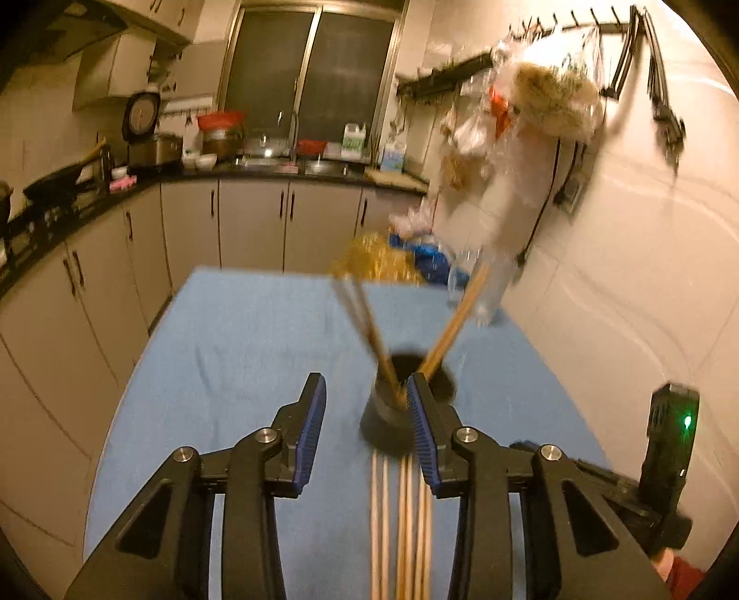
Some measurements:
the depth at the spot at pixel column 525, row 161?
57.6 centimeters or so.
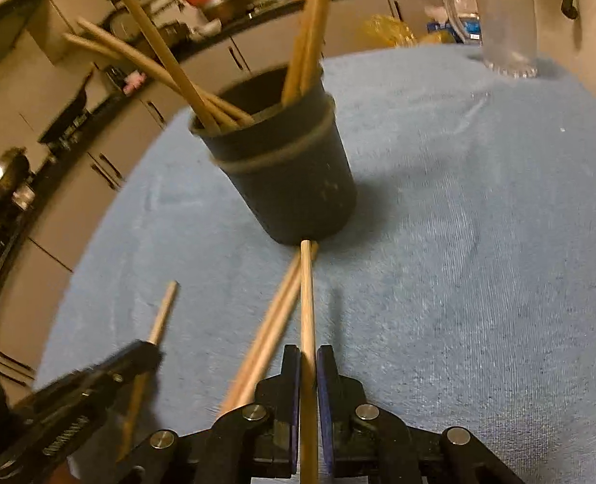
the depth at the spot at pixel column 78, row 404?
10.2 centimeters or so.
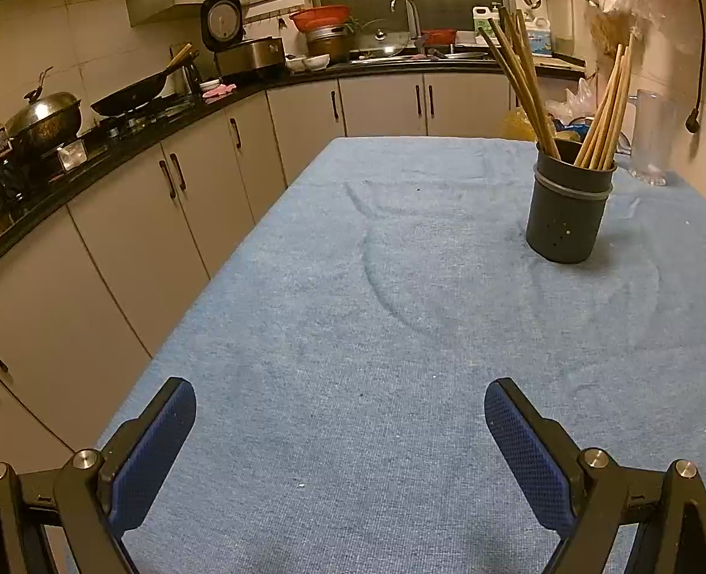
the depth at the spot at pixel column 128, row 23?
110.0 centimeters or so.
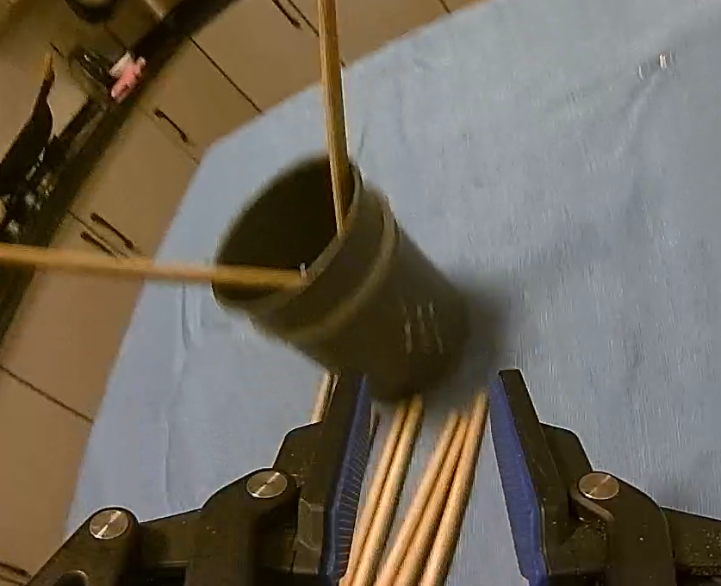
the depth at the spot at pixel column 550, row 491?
8.0 centimeters or so.
